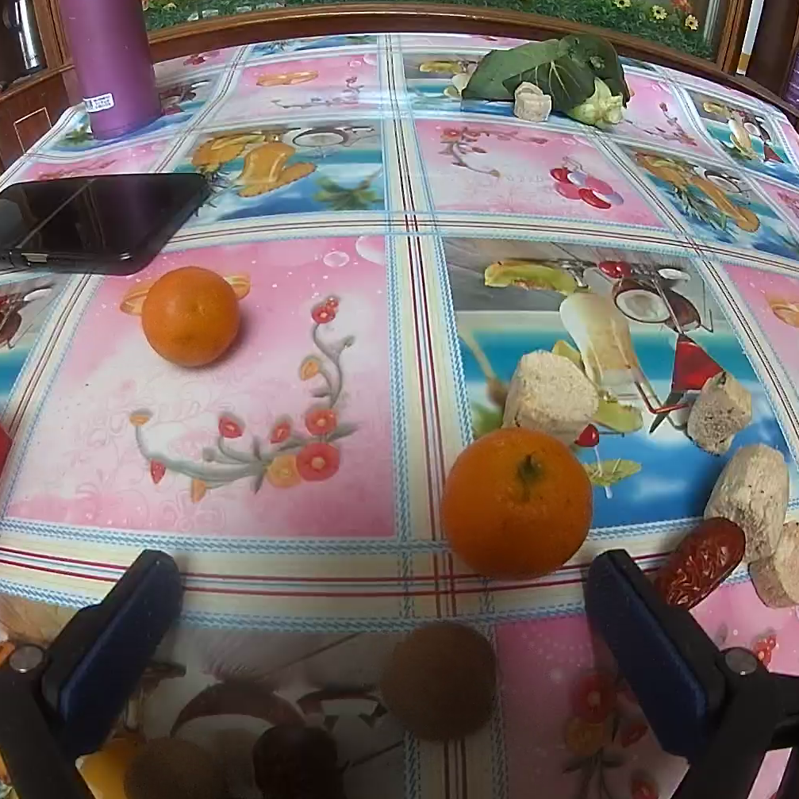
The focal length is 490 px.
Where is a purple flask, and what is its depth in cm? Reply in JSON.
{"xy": [109, 59], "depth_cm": 24.9}
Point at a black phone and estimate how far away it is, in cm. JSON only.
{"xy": [82, 224], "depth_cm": 19.3}
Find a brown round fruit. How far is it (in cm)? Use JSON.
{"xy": [175, 785], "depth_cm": 7.6}
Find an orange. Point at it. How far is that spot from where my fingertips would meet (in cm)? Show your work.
Where the fingertips would meet: pixel (381, 541), depth ~ 13.1 cm
Orange: pixel (519, 492), depth ~ 9.4 cm
Ahead = object depth - fingertip depth = 9.4 - 13.1 = -3.7 cm
Right of the fingertips ~ 2.7 cm
Down from the fingertips ~ -1.9 cm
Distance = sqrt(ahead**2 + right**2 + down**2) = sqrt((-3.7)**2 + 2.7**2 + (-1.9)**2) = 5.0 cm
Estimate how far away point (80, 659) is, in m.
0.064
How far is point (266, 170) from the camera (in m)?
0.234
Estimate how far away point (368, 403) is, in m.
0.143
